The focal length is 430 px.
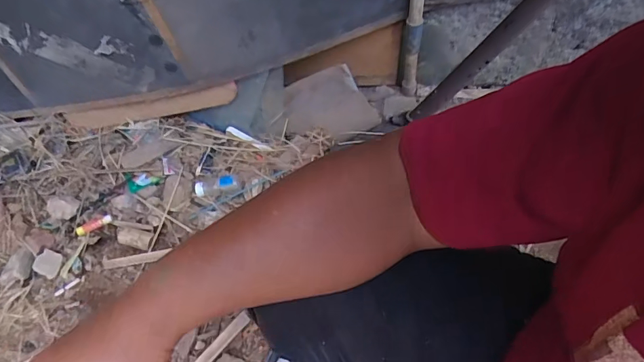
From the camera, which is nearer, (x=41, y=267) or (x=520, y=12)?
(x=520, y=12)

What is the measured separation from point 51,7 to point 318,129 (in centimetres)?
57.7

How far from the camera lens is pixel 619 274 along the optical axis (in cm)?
23.9

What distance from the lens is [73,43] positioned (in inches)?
33.45

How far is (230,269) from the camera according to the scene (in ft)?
1.026

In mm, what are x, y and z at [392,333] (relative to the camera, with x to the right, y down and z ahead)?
(64, 137, 383)

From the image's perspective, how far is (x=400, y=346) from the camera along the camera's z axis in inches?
15.07

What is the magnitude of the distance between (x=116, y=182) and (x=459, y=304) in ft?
2.730

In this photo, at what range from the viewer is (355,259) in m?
0.349

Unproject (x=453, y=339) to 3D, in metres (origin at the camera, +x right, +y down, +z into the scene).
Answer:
(0.115, 0.140, 0.376)

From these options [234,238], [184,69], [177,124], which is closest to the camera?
[234,238]

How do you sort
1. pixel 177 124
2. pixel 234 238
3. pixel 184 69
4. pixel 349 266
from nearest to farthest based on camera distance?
pixel 234 238 < pixel 349 266 < pixel 184 69 < pixel 177 124

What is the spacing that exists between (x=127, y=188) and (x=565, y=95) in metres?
0.919

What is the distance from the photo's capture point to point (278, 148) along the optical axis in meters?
0.980

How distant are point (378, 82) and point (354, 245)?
0.810 m

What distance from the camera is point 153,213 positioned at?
0.938 meters

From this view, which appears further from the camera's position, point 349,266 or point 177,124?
point 177,124

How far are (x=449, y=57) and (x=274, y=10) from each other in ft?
1.564

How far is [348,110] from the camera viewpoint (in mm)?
1010

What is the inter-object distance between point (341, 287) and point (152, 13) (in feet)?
2.172

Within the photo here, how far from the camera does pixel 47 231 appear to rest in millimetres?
934

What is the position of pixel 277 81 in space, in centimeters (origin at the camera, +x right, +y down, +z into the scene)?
(-9.7, -21.7, 93.2)
